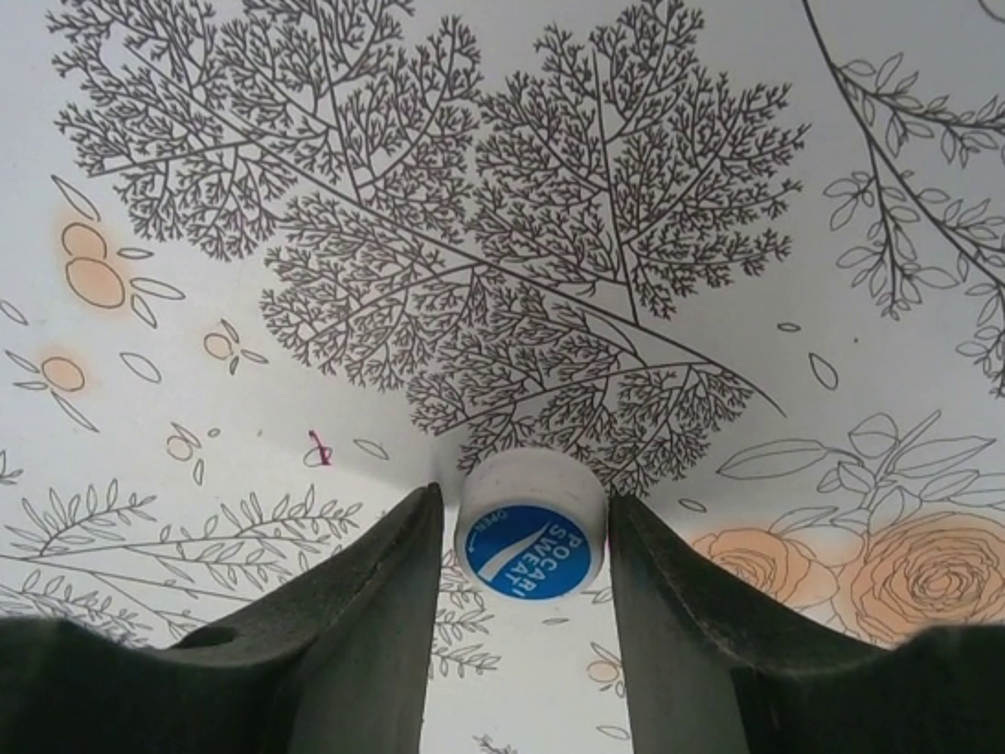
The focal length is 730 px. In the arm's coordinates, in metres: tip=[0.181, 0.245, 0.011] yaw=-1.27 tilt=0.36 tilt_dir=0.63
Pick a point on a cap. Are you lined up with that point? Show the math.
Cap: at (530, 550)
Where the gripper would land: (524, 505)
Offset right in the image ≈ 0.003 m
Offset up in the image ≈ -0.001 m
Image right, in the arm's axes = (cos(yaw), sin(yaw)) = (cos(-1.27), sin(-1.27)) = (0.296, -0.955)
Image up, in the arm's axes = (-sin(yaw), cos(yaw)) = (0.955, 0.296)
Move = offset right × image right + offset up × image up = 0.003 × (0.296, -0.955) + (-0.001) × (0.955, 0.296) = (0.000, -0.003) m
Goal = tip + move = (0.181, 0.245) + (0.000, -0.003) = (0.181, 0.242) m
Length of the move = √(0.000² + (-0.003)²) = 0.003 m
Lined up (within 0.02 m)? 0.003 < 0.02, so yes
